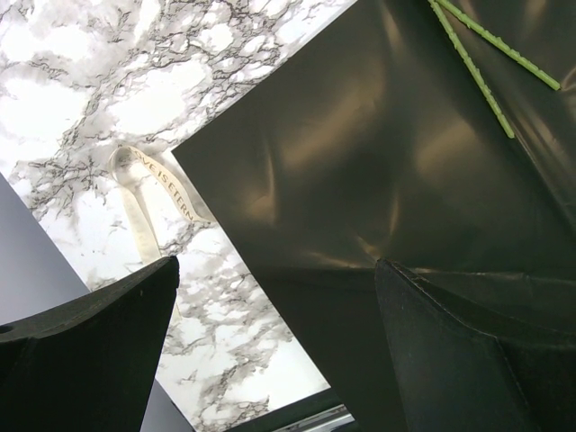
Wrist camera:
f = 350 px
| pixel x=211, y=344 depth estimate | 40 cm |
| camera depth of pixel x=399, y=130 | 29 cm |
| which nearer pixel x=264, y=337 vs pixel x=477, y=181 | pixel x=477, y=181 |
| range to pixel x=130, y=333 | 11 cm |
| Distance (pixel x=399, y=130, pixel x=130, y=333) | 26 cm |
